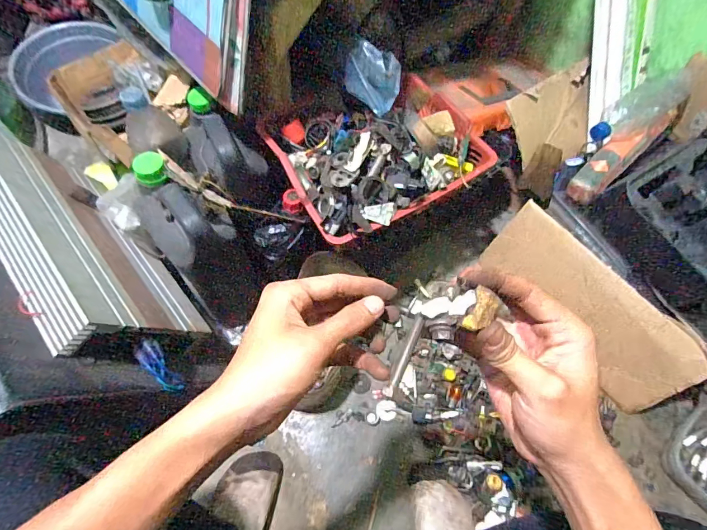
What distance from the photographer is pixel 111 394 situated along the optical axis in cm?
46.4

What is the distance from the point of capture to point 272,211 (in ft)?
2.204

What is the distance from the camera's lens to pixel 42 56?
3.244 feet

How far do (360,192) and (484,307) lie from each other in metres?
0.389

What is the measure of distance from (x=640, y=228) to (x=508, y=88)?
0.399 m

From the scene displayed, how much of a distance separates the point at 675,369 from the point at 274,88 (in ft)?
2.623

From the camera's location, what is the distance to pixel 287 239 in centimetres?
70.4

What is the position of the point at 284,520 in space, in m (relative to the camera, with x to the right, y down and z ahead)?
(-0.113, 0.424, 0.644)

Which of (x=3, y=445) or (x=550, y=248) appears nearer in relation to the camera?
(x=3, y=445)

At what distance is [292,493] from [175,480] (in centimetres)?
50.9

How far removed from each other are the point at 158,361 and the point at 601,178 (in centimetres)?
79.5

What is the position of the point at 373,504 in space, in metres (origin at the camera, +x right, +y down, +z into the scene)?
(0.034, 0.409, 0.666)

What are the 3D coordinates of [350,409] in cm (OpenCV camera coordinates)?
(-0.6, 27.0, 72.8)

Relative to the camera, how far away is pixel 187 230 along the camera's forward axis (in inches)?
21.25

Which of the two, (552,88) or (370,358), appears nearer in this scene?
(370,358)

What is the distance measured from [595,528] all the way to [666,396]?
59.7 cm

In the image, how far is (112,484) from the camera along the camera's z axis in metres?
0.222

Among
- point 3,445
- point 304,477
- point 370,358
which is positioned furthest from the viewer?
point 304,477

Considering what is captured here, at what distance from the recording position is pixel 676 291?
0.673 meters

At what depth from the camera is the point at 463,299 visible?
0.803 ft

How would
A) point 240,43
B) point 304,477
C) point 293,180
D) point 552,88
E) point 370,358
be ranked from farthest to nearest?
point 552,88 > point 304,477 > point 293,180 > point 240,43 > point 370,358

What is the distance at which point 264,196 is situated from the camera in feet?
2.155

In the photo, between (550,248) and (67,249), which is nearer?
(67,249)
